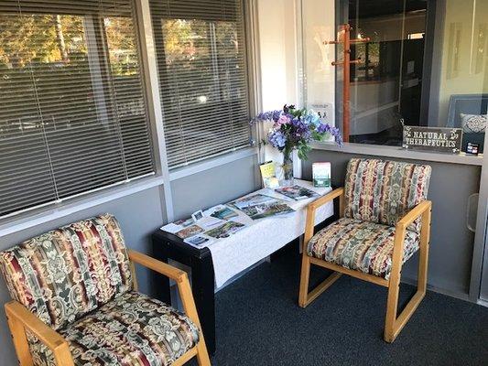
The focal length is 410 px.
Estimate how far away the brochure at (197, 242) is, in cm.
215.0
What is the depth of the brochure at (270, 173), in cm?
293.0
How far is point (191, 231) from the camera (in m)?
2.28
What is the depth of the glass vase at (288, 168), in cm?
294.9
